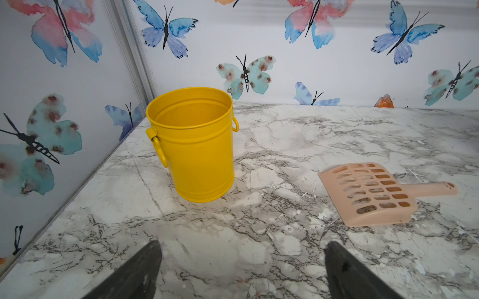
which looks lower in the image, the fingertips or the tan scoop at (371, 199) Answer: In the image, the fingertips appear lower than the tan scoop at (371, 199).
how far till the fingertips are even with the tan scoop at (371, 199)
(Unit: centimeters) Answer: Something like 10.2 cm.
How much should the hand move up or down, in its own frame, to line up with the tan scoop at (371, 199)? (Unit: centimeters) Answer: Go 5.9 cm down.
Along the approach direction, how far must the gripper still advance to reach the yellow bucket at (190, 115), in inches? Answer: About 6.7 in along the axis.
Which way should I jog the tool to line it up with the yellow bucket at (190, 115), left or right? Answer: For the yellow bucket at (190, 115), it's left.
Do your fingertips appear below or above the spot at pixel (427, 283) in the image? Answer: The fingertips appear above the spot at pixel (427, 283) in the image.
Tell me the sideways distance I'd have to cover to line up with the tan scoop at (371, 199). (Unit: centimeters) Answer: Just about 16.5 cm to the right.
